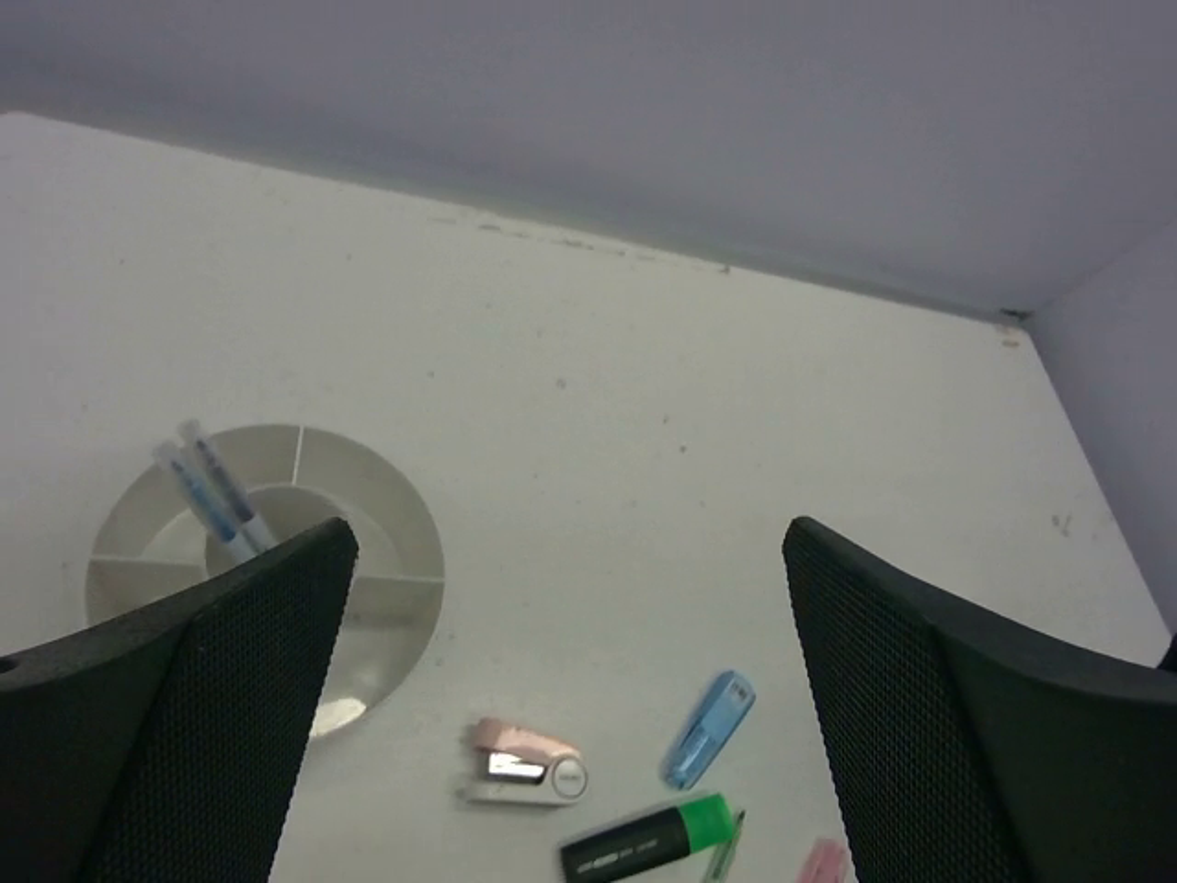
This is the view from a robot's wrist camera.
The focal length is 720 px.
**Question:** Working rightmost-first in the camera view, which should be grasped before the other, the blue marker at (729, 698) or the pink stapler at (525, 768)?
**Answer:** The blue marker.

**Question:** If you listed the objects in the order a Hebrew reader scans a line, which comes last, the blue marker at (729, 698) or the pink stapler?
**Answer:** The pink stapler.

